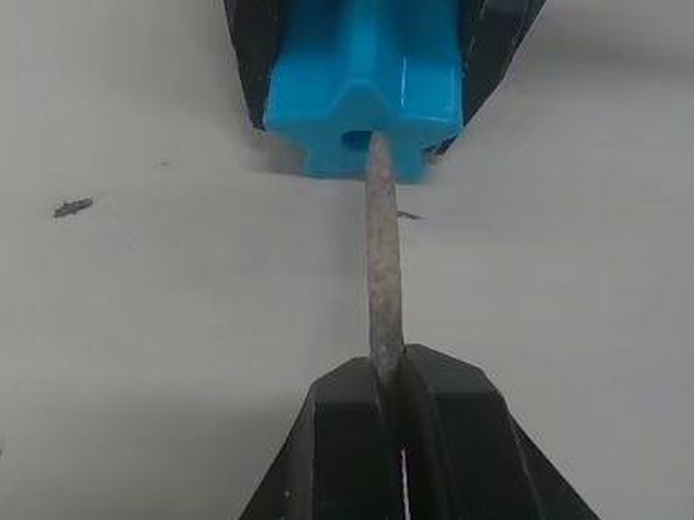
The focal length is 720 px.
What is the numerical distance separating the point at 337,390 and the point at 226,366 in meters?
0.048

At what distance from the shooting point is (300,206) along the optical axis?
13.4cm

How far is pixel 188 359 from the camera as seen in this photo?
0.406 feet

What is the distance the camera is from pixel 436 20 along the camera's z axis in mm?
123

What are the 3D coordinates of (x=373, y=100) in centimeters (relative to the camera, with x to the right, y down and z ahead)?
(0.4, -2.5, 11.7)

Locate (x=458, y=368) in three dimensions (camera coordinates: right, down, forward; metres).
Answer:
(0.013, 0.013, 0.084)

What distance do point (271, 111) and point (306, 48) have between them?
0.012m

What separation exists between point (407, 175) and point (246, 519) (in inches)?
3.22

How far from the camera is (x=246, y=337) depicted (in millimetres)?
125

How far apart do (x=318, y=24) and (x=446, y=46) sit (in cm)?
2.2

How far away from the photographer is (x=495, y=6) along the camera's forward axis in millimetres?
115

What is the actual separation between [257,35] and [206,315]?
1.88 inches

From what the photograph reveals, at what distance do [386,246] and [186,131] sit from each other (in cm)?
5.1

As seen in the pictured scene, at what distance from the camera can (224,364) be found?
4.83 inches

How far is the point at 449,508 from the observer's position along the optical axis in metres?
0.063

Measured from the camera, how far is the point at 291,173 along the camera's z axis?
0.448 ft

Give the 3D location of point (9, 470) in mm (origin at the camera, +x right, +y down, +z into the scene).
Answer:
(-57, 35, 115)

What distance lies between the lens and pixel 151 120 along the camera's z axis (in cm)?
14.0
